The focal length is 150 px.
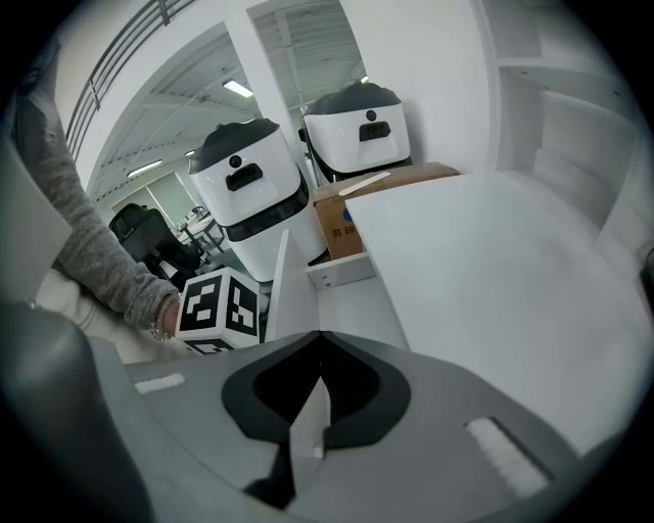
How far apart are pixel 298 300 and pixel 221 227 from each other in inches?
28.48

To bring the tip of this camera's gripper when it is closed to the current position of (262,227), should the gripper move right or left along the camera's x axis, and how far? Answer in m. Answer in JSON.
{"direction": "left", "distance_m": 0.306}

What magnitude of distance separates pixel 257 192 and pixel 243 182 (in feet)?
0.250

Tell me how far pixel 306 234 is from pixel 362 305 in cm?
60.2

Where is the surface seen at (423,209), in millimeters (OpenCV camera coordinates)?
(150, -72, 203)

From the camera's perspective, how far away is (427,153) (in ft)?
2.269

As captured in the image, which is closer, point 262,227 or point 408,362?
point 408,362

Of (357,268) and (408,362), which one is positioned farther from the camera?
(357,268)

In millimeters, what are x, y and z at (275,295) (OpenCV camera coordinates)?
(-63, 50, 192)

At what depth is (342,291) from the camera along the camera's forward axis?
385mm

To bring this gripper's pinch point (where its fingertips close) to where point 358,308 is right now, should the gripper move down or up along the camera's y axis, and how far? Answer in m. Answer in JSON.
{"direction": "down", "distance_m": 0.066}

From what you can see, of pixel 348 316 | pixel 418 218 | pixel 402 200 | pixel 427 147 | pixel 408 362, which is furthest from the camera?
pixel 427 147

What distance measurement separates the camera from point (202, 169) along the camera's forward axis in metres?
0.499

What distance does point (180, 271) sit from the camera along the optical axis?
1.011 m

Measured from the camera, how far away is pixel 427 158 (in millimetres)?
710

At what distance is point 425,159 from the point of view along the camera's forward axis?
0.731 meters

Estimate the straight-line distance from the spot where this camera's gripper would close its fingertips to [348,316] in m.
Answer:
0.252

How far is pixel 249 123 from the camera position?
500 millimetres

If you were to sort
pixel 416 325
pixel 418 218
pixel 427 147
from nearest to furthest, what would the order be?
pixel 416 325, pixel 418 218, pixel 427 147

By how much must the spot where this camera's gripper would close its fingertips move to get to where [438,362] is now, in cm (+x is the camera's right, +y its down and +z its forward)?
(6.3, -0.2, -5.1)

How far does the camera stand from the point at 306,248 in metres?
0.913

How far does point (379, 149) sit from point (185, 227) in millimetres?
1686

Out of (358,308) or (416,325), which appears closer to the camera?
(416,325)

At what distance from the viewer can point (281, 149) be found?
61.5 centimetres

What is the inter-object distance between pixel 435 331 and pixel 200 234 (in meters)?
2.383

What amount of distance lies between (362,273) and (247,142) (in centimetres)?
67.6

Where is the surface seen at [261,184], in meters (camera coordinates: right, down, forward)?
(-0.288, -0.337, 0.643)
